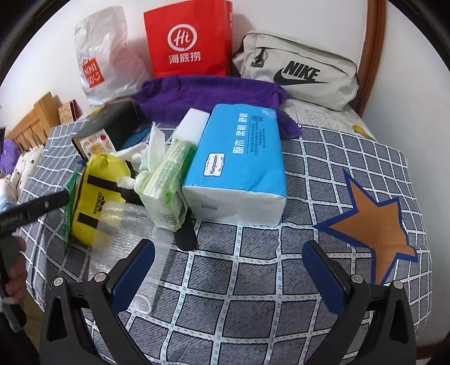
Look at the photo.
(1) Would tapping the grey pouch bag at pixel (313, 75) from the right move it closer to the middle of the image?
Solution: yes
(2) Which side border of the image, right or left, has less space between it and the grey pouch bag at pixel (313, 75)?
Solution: right
